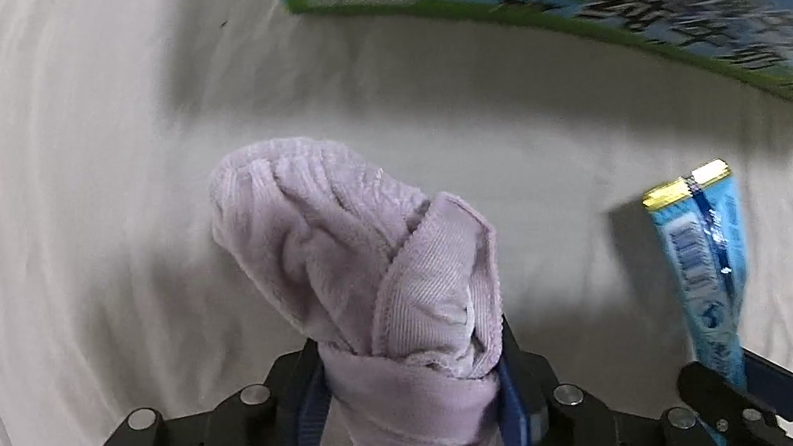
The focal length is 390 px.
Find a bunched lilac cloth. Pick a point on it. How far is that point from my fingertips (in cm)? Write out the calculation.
Where the fingertips would meet: pixel (410, 311), depth ~ 13.1 cm
Bunched lilac cloth: pixel (368, 269), depth ~ 8.9 cm
Ahead = object depth - fingertip depth = 8.9 - 13.1 = -4.2 cm
Right of the fingertips ~ -1.0 cm
Down from the fingertips ~ -2.1 cm
Straight-line distance = sqrt(ahead**2 + right**2 + down**2) = sqrt((-4.2)**2 + (-1.0)**2 + (-2.1)**2) = 4.8 cm
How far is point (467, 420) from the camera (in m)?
0.085
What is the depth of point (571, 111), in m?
0.143
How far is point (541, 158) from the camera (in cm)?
14.2
